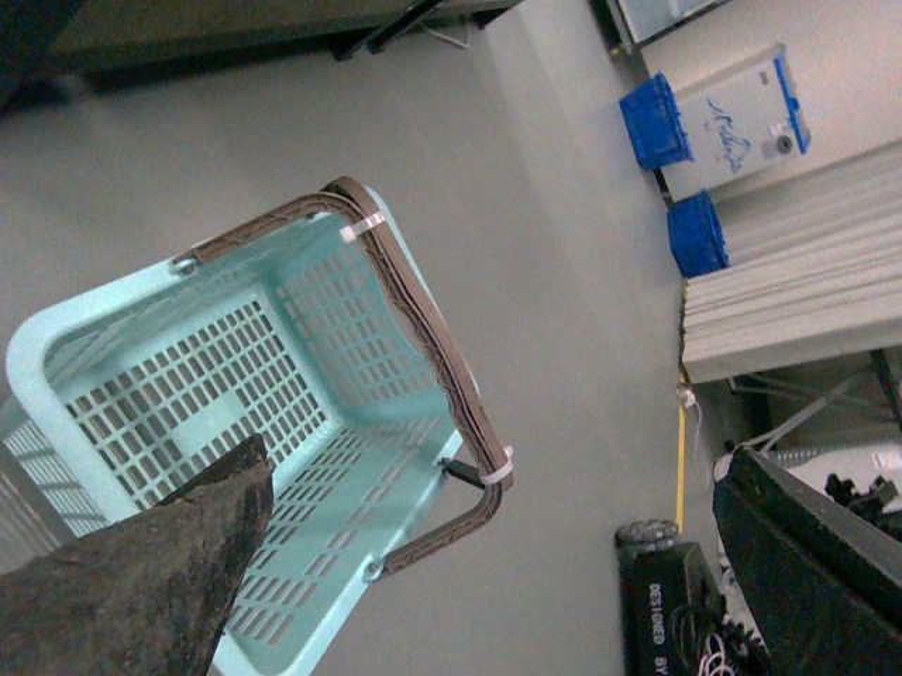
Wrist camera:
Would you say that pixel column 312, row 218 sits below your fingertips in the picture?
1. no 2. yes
1
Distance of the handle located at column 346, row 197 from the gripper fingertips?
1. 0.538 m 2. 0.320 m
2
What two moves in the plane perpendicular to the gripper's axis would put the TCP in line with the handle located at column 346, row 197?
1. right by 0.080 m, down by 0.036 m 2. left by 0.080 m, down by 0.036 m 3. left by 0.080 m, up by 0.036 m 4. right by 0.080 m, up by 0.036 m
2
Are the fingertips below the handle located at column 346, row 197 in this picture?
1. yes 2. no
1
